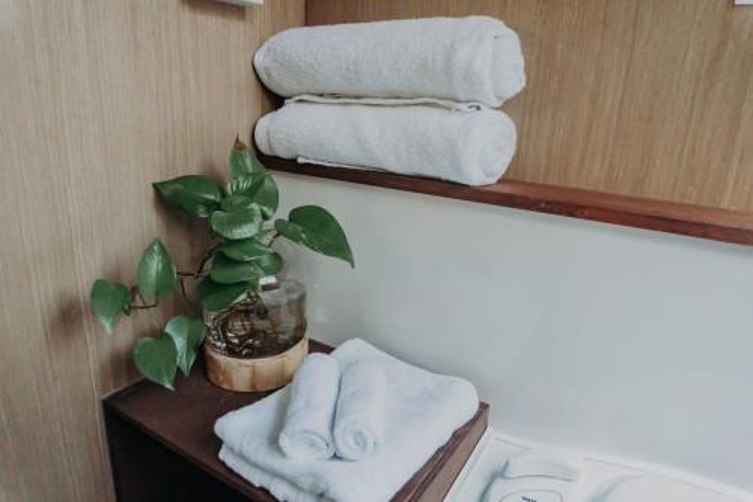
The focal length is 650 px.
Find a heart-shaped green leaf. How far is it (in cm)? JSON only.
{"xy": [317, 232], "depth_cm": 85.4}
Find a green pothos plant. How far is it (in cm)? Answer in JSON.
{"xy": [220, 260], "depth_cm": 82.3}
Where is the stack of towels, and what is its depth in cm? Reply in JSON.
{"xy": [395, 95], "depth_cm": 86.9}
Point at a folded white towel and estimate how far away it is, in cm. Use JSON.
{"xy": [398, 59], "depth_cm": 83.0}
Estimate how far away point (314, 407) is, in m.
0.740
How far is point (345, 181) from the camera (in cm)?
93.4
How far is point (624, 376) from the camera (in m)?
0.785
